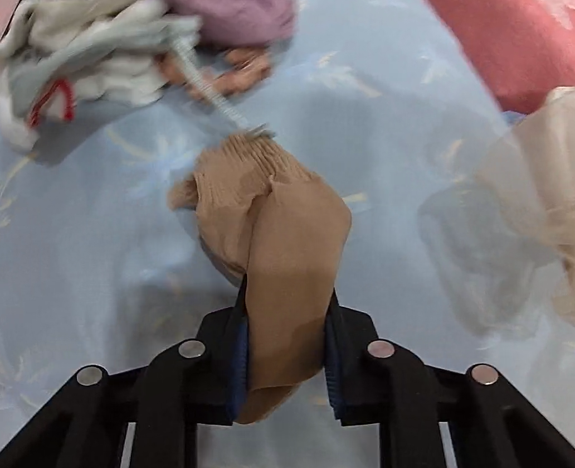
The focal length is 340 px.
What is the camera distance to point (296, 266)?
106mm

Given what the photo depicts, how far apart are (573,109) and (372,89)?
0.209 metres

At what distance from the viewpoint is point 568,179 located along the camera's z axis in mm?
184

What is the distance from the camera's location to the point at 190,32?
12.8 cm

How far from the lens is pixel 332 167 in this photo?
0.556ft

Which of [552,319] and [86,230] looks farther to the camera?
[552,319]

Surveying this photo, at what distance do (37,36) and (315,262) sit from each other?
145 mm

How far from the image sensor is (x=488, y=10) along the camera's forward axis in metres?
0.286

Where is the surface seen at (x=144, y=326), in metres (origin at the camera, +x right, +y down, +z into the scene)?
(-0.060, 0.040, 0.131)

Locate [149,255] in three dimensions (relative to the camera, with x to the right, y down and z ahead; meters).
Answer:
(-0.060, 0.010, 0.140)

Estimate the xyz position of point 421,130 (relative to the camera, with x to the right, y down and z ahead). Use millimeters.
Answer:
(82, -62, 190)

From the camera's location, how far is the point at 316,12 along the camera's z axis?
0.207m

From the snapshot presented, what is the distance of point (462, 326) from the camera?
159 millimetres

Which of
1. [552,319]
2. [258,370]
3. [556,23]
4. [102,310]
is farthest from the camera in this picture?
[556,23]

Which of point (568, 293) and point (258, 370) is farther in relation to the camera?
point (568, 293)

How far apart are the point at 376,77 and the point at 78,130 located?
0.180m

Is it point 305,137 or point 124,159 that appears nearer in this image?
point 124,159

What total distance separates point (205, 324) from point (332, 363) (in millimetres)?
37

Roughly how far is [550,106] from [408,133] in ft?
0.509

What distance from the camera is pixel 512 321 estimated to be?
165 millimetres

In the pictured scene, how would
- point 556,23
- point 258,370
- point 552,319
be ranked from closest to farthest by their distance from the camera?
point 258,370
point 552,319
point 556,23

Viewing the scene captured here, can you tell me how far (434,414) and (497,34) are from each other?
41.9 centimetres

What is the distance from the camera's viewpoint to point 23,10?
8.9 centimetres
